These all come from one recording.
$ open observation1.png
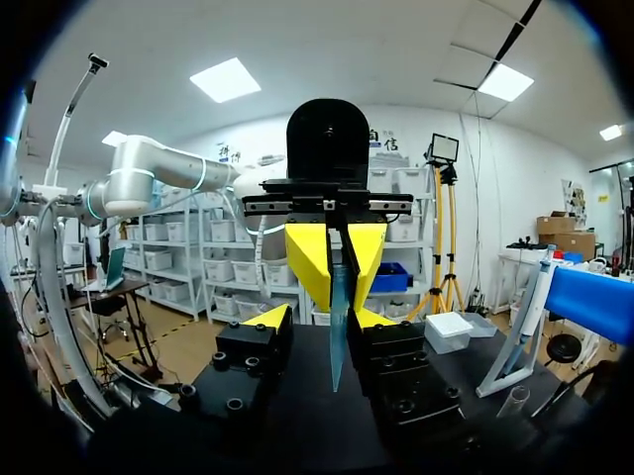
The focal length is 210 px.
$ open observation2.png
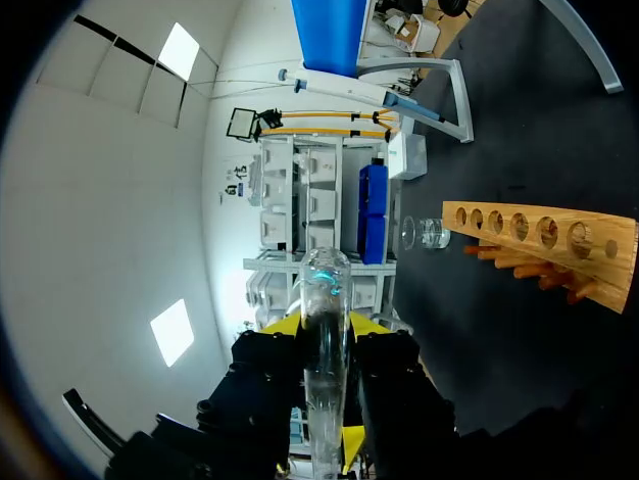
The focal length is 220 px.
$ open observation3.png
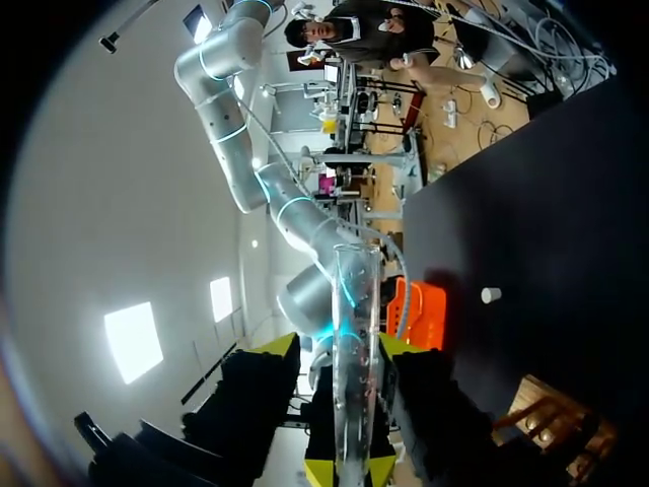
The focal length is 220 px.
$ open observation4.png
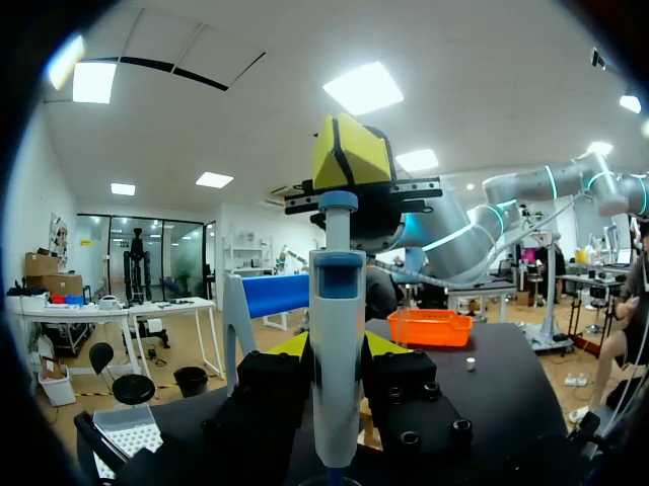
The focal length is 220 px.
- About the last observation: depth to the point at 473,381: 1.1 feet
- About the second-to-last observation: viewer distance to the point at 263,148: 16.1 feet
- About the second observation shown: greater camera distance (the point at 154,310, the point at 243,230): the point at 243,230
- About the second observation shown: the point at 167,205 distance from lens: 6.0 feet
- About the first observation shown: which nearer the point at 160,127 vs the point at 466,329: the point at 466,329
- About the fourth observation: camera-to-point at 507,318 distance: 8.2 feet
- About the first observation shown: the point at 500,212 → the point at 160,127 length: 16.4 feet
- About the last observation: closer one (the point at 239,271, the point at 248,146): the point at 248,146
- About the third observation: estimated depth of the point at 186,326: 6.4 feet
